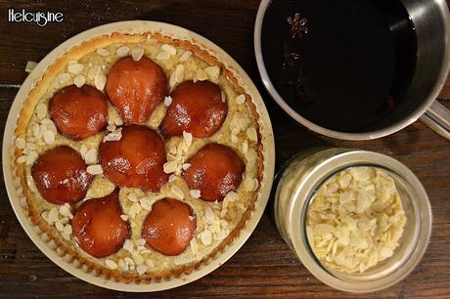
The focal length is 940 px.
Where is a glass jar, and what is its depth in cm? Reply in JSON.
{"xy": [303, 193], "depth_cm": 86.6}
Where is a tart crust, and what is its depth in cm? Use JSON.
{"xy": [28, 116], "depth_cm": 91.3}
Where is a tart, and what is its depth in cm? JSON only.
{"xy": [139, 155], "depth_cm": 90.5}
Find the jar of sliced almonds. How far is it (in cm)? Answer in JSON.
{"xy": [352, 217], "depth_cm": 88.1}
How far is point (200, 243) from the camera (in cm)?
92.6
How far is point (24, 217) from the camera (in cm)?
90.6
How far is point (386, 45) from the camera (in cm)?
90.7
